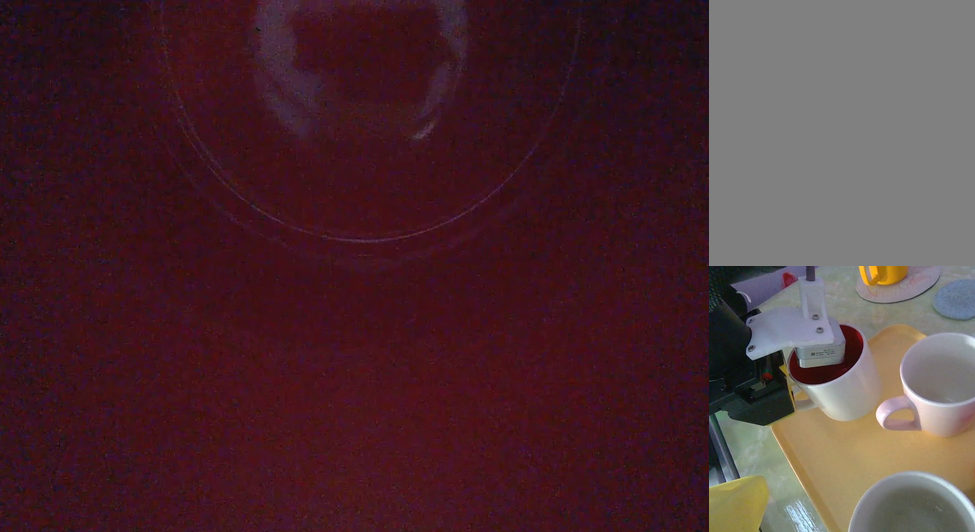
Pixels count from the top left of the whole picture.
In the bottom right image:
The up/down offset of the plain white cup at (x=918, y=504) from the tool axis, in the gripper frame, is 4 inches down.
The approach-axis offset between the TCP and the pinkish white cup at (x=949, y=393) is 7 inches.
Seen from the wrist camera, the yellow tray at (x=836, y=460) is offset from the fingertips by 2 inches left.
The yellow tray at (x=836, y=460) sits 11 inches from the camera.
